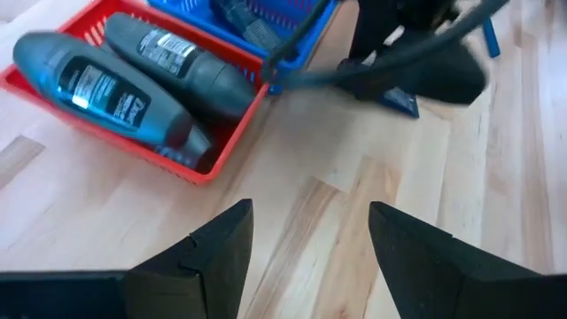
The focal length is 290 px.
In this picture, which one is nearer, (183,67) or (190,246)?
(190,246)

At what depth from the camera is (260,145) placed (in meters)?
0.27

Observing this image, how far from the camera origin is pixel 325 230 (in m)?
0.24

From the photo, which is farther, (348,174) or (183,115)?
(348,174)

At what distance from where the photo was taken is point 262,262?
22.2 centimetres

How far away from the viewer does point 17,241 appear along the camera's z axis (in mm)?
193

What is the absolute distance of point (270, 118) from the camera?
0.28 m

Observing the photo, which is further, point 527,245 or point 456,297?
point 527,245

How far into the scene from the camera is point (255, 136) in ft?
0.88

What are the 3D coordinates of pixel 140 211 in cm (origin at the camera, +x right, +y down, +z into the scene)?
(-11.1, 3.8, 21.9)

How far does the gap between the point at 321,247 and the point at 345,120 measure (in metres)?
0.13

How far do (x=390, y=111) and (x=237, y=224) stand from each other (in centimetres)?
27.7

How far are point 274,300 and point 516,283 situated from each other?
7.54 inches

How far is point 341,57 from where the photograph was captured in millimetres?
336

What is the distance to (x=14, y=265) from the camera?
7.40 inches

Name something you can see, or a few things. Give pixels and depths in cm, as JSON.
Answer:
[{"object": "red basket", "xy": [131, 144], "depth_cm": 18.6}]

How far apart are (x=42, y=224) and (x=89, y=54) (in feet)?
0.41

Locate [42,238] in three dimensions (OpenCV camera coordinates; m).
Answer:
(-0.169, 0.053, 0.197)
